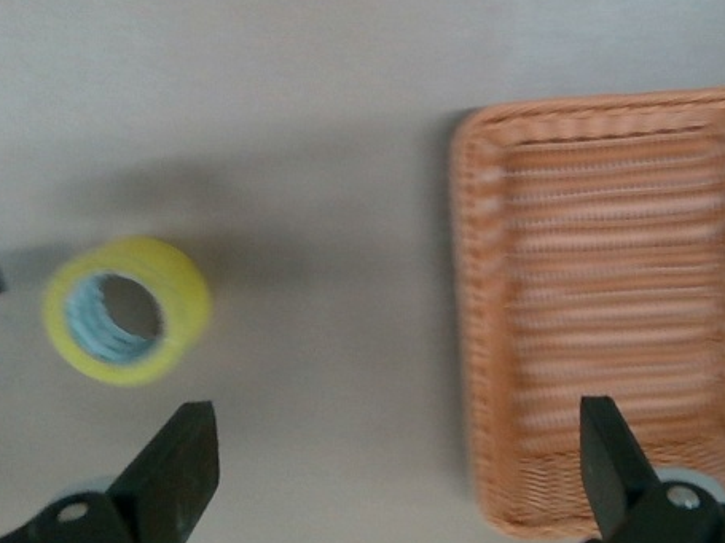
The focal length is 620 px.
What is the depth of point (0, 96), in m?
0.49
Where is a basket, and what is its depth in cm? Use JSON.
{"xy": [477, 327], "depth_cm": 45.7}
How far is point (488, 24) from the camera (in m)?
0.47
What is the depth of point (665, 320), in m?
0.51
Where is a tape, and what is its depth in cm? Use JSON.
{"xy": [168, 341], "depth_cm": 46.1}
